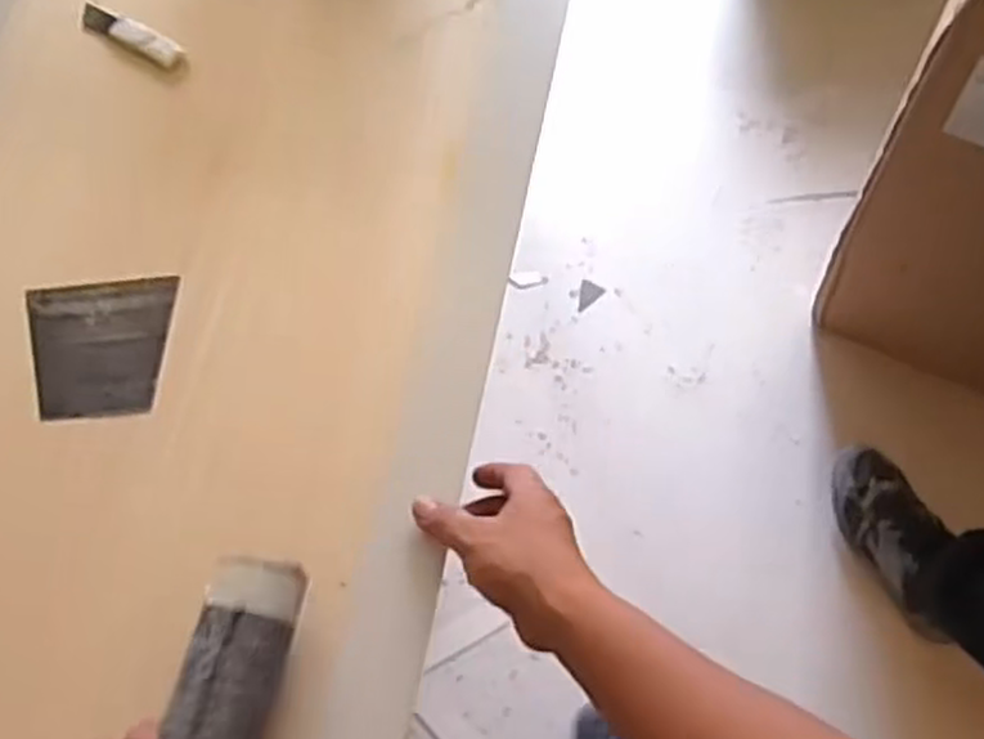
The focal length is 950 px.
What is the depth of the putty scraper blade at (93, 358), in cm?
64.4
